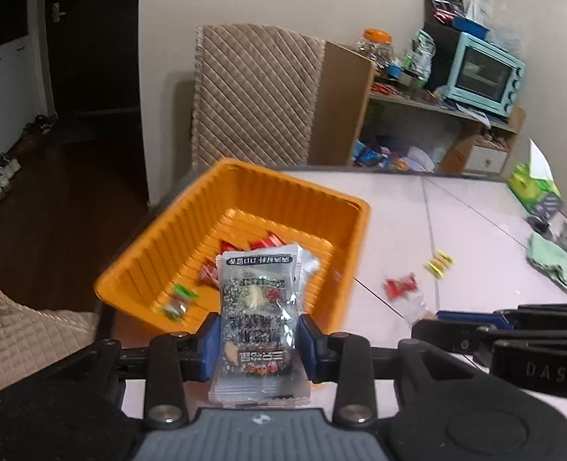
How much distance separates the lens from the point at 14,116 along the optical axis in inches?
67.76

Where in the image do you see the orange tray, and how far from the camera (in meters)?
(356, 245), 0.354 meters

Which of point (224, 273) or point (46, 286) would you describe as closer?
point (224, 273)

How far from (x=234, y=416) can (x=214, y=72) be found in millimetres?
1081

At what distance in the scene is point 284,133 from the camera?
45.21 inches

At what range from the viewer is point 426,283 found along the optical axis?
0.419 m

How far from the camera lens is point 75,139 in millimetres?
2056

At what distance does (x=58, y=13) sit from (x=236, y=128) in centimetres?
234.4

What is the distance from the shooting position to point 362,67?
0.938 meters

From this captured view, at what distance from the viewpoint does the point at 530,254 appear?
50.1 centimetres

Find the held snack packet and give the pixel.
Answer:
(258, 314)

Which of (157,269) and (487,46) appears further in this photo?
(487,46)

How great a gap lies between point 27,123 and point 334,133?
2435mm

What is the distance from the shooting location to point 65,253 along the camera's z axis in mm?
1260

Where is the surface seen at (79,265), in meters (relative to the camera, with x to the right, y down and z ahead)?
(-0.902, 0.149, 1.231)

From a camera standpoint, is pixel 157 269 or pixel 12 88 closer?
pixel 157 269

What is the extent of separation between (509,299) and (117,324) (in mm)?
550

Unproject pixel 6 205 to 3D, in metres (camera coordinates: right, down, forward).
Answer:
(-1.656, -0.172, 1.419)

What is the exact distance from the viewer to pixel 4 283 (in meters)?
1.054
